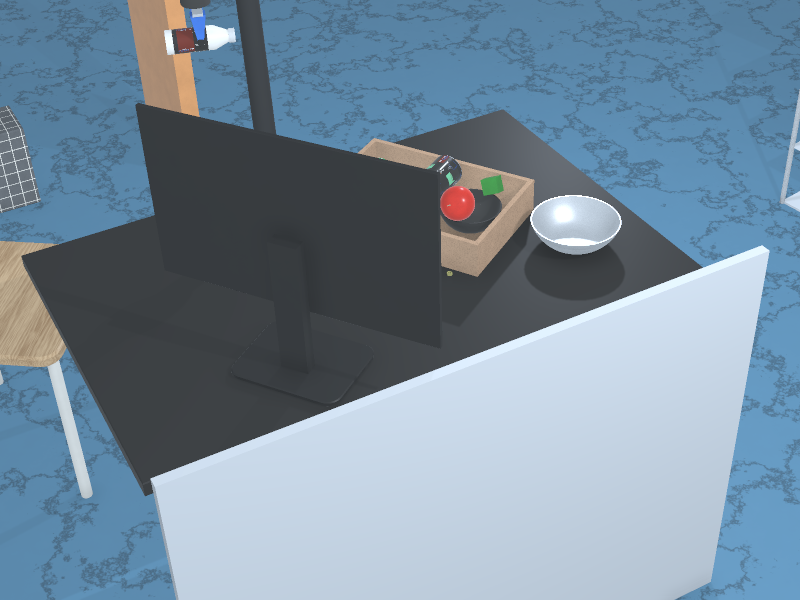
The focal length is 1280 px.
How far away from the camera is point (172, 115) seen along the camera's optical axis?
6.848 ft

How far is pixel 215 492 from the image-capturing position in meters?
1.961

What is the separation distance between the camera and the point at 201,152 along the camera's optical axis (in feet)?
6.910

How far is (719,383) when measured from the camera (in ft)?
8.084

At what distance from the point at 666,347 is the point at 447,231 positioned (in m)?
0.535

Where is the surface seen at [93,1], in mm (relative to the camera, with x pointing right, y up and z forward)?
(-1300, 1266, 5432)

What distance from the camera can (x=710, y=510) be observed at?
8.867 feet

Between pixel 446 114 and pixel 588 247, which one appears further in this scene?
pixel 446 114

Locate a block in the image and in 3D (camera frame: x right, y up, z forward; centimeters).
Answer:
[492, 185], at (18.8, 23.2, 259.8)

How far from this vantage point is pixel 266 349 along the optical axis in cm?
232.2

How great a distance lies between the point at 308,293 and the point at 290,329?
7.8 cm

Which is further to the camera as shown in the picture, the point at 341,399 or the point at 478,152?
the point at 478,152

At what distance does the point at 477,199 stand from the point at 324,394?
640 millimetres

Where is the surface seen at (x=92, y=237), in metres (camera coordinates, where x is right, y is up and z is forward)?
(-0.634, 0.129, 2.642)

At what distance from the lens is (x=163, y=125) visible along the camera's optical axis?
6.921 feet

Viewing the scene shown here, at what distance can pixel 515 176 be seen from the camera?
103.79 inches

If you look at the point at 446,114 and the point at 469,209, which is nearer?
the point at 469,209

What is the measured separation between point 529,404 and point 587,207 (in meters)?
0.562
